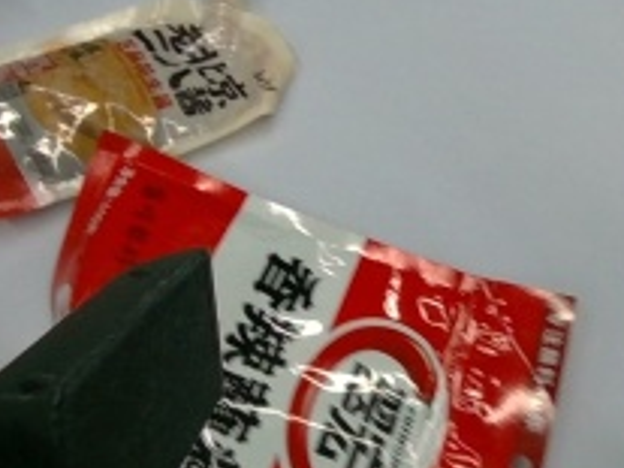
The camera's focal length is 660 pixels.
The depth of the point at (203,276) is 3.6 in.
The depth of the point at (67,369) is 2.7 in.
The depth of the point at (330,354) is 11.0 in.
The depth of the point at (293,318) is 11.3 in.
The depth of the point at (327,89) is 13.9 in.
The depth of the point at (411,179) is 12.8 in.
